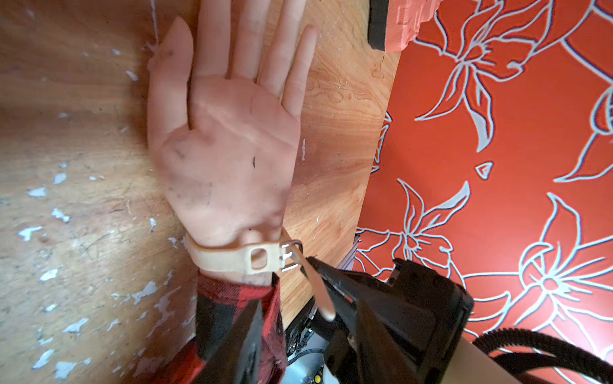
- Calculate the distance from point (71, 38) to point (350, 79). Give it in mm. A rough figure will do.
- 302 mm
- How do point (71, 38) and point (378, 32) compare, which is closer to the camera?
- point (71, 38)
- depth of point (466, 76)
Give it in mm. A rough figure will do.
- 550 mm
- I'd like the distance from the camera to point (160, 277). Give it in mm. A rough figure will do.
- 156 mm
